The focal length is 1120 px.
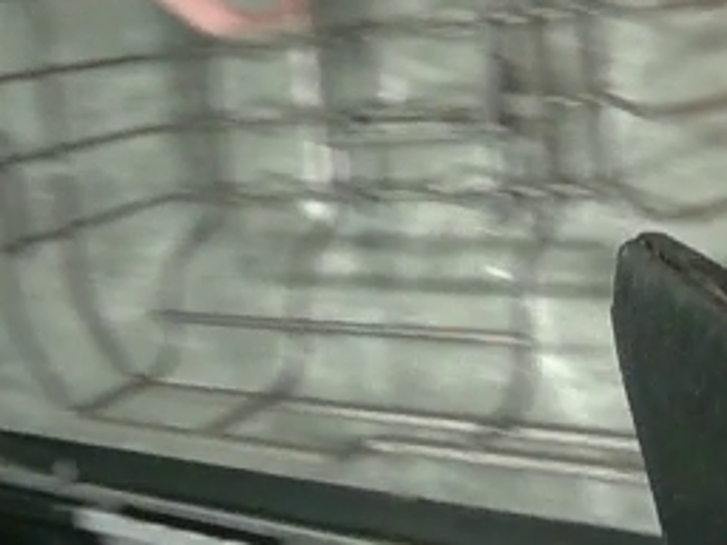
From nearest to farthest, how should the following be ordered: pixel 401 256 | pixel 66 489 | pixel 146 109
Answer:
1. pixel 401 256
2. pixel 146 109
3. pixel 66 489

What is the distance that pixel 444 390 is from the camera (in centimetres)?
42.0

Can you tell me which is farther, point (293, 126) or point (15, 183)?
point (15, 183)

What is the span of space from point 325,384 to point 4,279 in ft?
0.588

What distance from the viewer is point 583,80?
0.359 meters

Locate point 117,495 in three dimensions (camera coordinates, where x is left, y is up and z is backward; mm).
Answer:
(114, -102, -530)

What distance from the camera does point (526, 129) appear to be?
1.225 ft

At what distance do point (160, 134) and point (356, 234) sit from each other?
0.320ft

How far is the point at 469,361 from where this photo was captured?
1.349ft

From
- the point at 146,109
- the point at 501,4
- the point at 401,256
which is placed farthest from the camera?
the point at 146,109

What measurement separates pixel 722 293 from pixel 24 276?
44.9cm

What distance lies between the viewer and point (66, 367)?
1.714ft

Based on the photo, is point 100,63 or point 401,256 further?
point 100,63

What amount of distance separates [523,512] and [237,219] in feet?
0.507

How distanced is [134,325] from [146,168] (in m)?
0.072

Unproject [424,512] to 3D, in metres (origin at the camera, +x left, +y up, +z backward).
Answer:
(-0.023, -0.091, -0.447)

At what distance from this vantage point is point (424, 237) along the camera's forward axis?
406 mm

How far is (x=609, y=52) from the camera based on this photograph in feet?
1.157

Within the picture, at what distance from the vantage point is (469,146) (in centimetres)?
38.6

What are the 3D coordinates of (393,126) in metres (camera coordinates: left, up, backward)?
(-0.011, 0.053, -0.399)

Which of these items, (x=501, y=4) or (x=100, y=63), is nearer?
(x=501, y=4)

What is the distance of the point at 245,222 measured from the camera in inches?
17.54

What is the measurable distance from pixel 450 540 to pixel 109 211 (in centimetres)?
19.5
